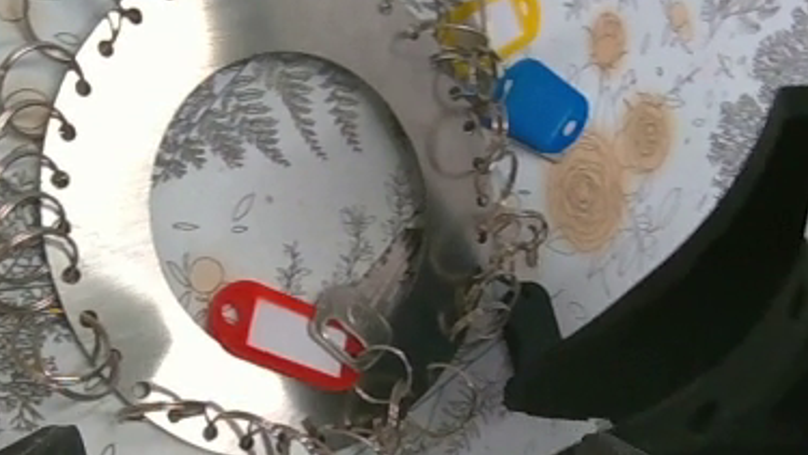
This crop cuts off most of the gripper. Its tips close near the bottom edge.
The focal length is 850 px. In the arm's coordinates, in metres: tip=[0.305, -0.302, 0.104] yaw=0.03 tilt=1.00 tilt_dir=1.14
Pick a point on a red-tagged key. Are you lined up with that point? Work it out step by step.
Red-tagged key: at (279, 333)
Where the gripper would land if it went straight down: (143, 413)
Gap right in the picture ≈ 0.038 m
Gap up in the picture ≈ 0.021 m
Picture right, in the arm's axes = (cos(yaw), sin(yaw)) = (cos(0.03), sin(0.03)) = (1.000, 0.030)
Picture up, in the arm's axes = (-sin(yaw), cos(yaw)) = (-0.030, 1.000)
Move = gap right * picture right + gap up * picture up = 0.038 * (1.000, 0.030) + 0.021 * (-0.030, 1.000) = (0.037, 0.022) m
Goal = tip + move = (0.305, -0.302) + (0.037, 0.022) = (0.342, -0.280) m
Distance to move = sqrt(0.037^2 + 0.022^2) = 0.043 m
Lined up (within 0.02 m)? 0.043 >= 0.02, so no
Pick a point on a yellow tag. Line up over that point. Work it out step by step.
Yellow tag: at (494, 16)
Where the gripper would land if it went straight down: (143, 413)
Gap right in the picture ≈ 0.118 m
Gap up in the picture ≈ 0.126 m
Picture right, in the arm's axes = (cos(yaw), sin(yaw)) = (cos(0.03), sin(0.03)) = (1.000, 0.030)
Picture up, in the arm's axes = (-sin(yaw), cos(yaw)) = (-0.030, 1.000)
Move = gap right * picture right + gap up * picture up = 0.118 * (1.000, 0.030) + 0.126 * (-0.030, 1.000) = (0.114, 0.130) m
Goal = tip + move = (0.305, -0.302) + (0.114, 0.130) = (0.419, -0.172) m
Distance to move = sqrt(0.114^2 + 0.130^2) = 0.173 m
Already lined up (within 0.02 m)? 0.173 >= 0.02, so no
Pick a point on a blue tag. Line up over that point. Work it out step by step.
Blue tag: at (541, 106)
Where the gripper would land if it went straight down: (143, 413)
Gap right in the picture ≈ 0.125 m
Gap up in the picture ≈ 0.093 m
Picture right, in the arm's axes = (cos(yaw), sin(yaw)) = (cos(0.03), sin(0.03)) = (1.000, 0.030)
Picture up, in the arm's axes = (-sin(yaw), cos(yaw)) = (-0.030, 1.000)
Move = gap right * picture right + gap up * picture up = 0.125 * (1.000, 0.030) + 0.093 * (-0.030, 1.000) = (0.122, 0.097) m
Goal = tip + move = (0.305, -0.302) + (0.122, 0.097) = (0.427, -0.205) m
Distance to move = sqrt(0.122^2 + 0.097^2) = 0.156 m
Already lined up (within 0.02 m)? 0.156 >= 0.02, so no
